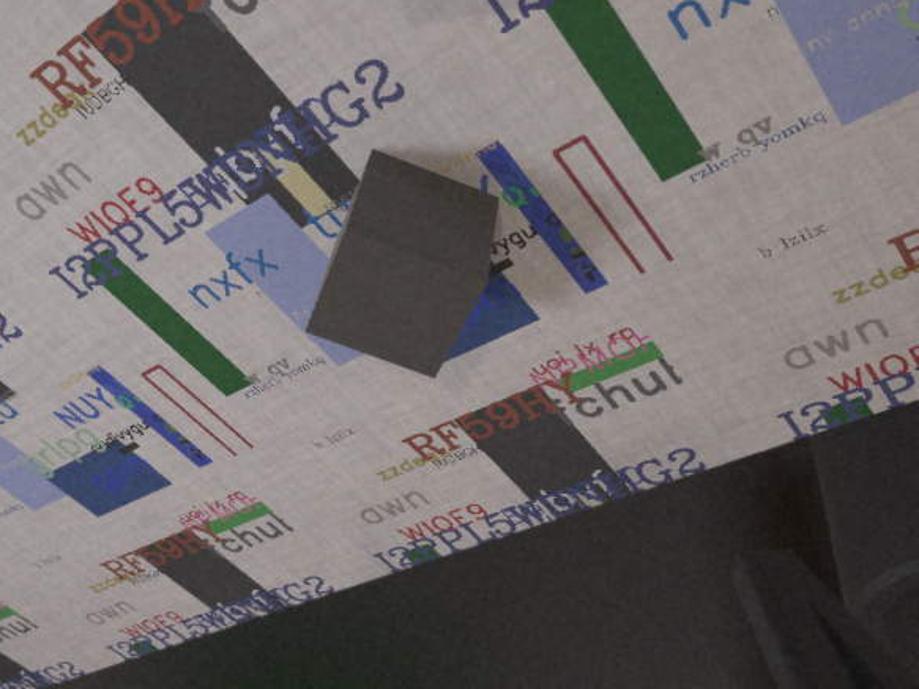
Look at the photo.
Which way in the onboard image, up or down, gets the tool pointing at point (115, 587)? Down.
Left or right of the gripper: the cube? Right.
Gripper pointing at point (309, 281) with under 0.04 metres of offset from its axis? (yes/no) No.
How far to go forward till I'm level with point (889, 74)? ~0.174 metres.
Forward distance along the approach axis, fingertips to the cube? ~0.163 metres.
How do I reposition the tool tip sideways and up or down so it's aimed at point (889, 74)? Right by 0.145 metres, up by 0.006 metres.
